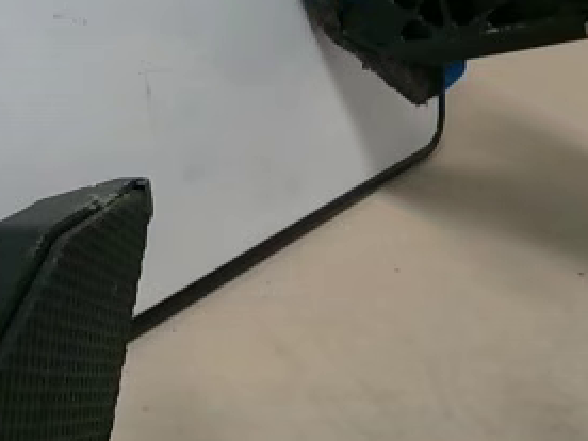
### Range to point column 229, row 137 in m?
0.212

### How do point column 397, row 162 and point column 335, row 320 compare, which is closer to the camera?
point column 335, row 320

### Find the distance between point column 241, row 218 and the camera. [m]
0.224

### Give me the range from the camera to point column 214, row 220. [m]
0.216

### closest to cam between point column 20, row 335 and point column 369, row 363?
point column 20, row 335

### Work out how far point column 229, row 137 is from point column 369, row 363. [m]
0.065

